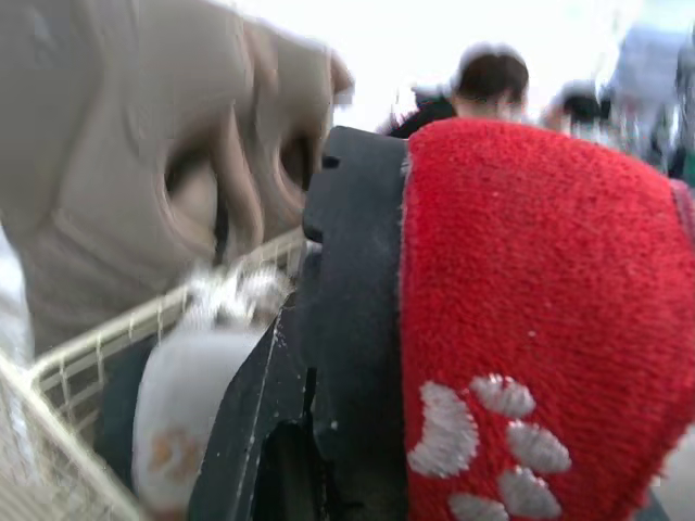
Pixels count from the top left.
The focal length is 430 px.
Input: How much extra depth does the surface at (201, 292) have over the surface at (353, 381), in mm? A rough figure will do.
Output: 110
Input: How much extra depth does the surface at (256, 121) have over the surface at (277, 404), in mm? A rough figure will do.
Output: 124
Input: How much extra depth does the surface at (198, 295) have over the surface at (124, 113), in mm? A rough figure will do.
Output: 45
Input: How far away from the viewer does the surface at (321, 85) sit, in mm? A rough figure will do.
Output: 193
Input: Could you tell me how far apart the surface at (353, 381) and the surface at (277, 404) really are, in mm? A rough figure will do.
Output: 13
Input: How far are the surface at (201, 292) and the surface at (256, 121) from each other, in mm? A rough figure will do.
Output: 77
Input: Quick check: how far is the surface at (124, 113) from the surface at (321, 85), in mm? A rough figure will do.
Output: 97
